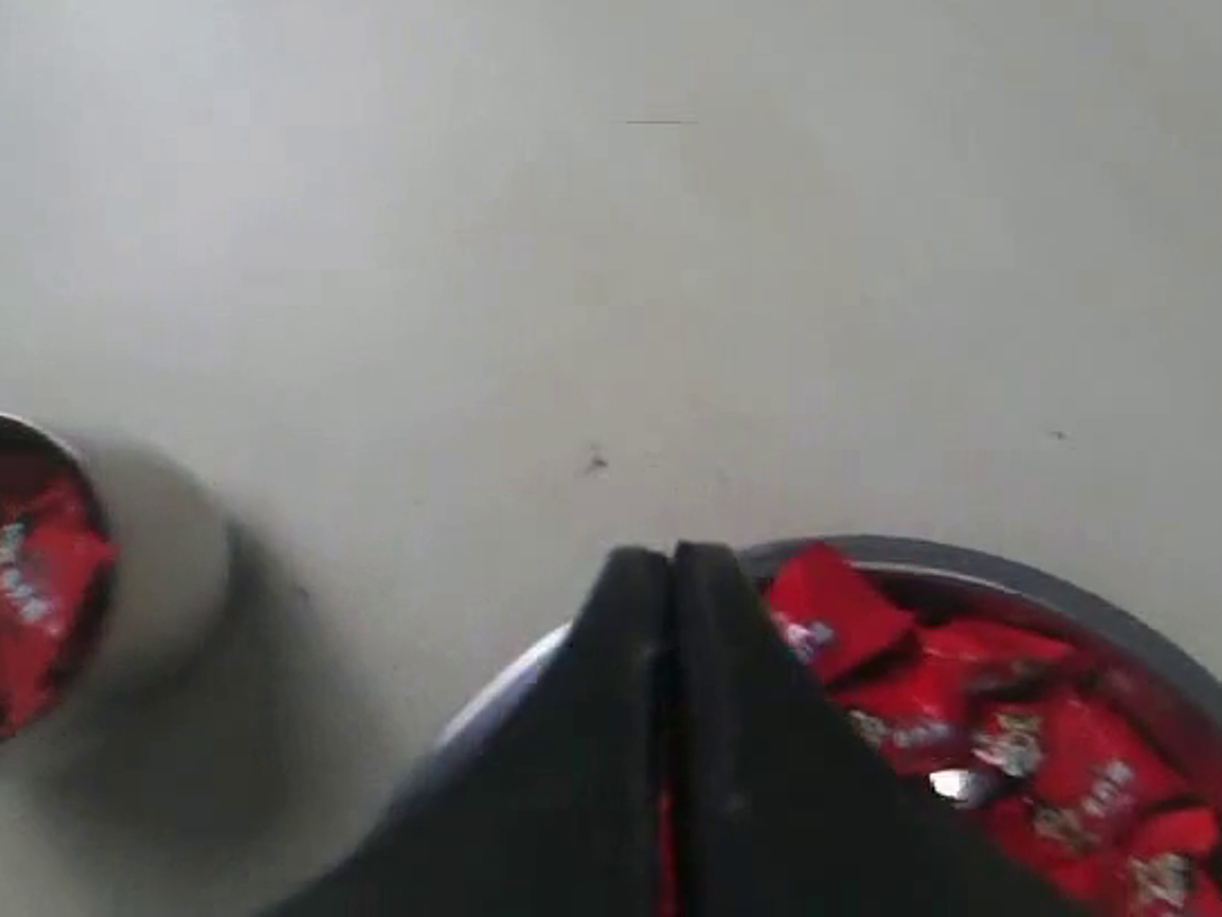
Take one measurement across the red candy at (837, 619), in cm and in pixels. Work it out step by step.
Real span ≈ 2.8 cm
Opposite edges: (783, 566), (874, 656)
Span in pixels = √((874 − 783)² + (656 − 566)²) = 128 px
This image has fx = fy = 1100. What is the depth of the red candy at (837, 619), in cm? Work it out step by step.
Distance from the camera = focal length × real span ÷ span in pixels = 1100 × 2.8 ÷ 128 = 24.1 cm
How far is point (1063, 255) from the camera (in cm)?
30.9
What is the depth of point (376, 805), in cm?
26.4
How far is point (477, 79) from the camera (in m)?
0.310
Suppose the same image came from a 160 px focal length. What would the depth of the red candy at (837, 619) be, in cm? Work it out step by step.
Distance from the camera = focal length × real span ÷ span in pixels = 160 × 2.8 ÷ 128 = 3.5 cm
